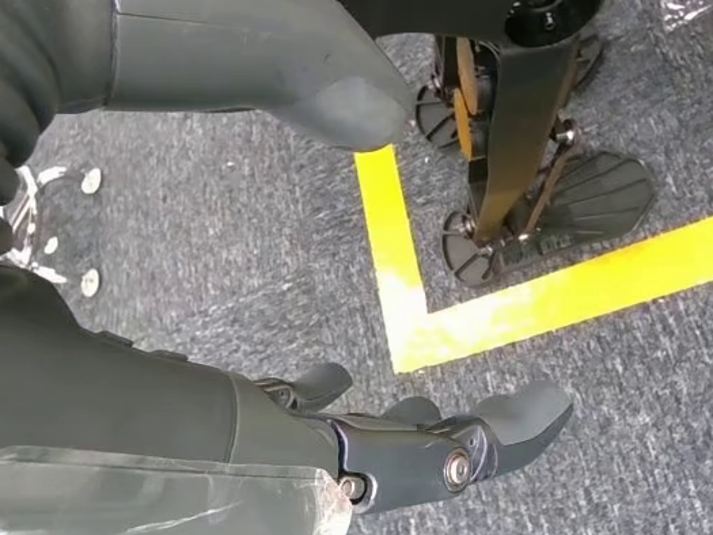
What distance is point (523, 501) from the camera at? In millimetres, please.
About 646 millimetres
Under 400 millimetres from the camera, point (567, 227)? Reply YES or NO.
NO
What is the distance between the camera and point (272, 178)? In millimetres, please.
About 971 millimetres
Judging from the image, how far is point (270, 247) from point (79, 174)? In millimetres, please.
About 596 millimetres
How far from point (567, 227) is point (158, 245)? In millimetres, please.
About 745 millimetres
